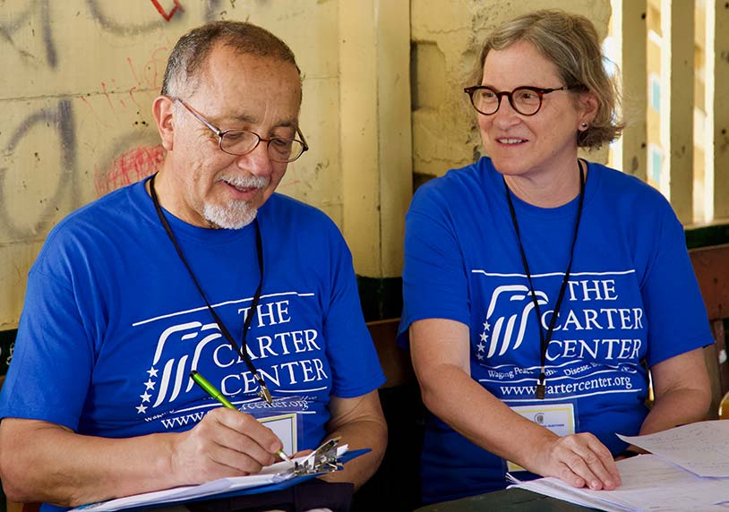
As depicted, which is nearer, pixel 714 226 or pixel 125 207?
pixel 125 207

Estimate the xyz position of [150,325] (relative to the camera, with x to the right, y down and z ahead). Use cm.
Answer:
(-45, 14, 220)

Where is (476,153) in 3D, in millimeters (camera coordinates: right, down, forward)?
(324, -296, 3053)

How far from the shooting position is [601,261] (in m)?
2.76

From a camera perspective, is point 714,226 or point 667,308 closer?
point 667,308

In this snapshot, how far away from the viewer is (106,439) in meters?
2.00

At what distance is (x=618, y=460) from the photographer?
2.29 meters

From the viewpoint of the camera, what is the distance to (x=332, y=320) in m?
2.47

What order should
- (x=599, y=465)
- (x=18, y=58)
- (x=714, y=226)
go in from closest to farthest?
(x=599, y=465) < (x=18, y=58) < (x=714, y=226)

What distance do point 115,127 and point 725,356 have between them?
227cm

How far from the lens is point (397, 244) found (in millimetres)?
3182

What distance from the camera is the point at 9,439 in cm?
203

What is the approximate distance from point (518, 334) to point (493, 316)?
3.1 inches

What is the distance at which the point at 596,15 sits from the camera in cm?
319

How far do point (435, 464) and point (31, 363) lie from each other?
1150 millimetres

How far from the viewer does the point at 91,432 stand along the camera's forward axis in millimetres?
2205

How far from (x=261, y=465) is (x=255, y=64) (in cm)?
84

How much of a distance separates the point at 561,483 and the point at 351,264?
77 centimetres

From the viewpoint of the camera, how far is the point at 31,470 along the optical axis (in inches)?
79.0

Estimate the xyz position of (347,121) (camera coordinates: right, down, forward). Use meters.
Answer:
(-0.05, -0.39, 3.09)

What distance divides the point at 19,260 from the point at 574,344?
139cm

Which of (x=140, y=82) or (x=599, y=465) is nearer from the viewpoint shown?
(x=599, y=465)

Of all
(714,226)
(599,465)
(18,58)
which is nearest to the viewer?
(599,465)
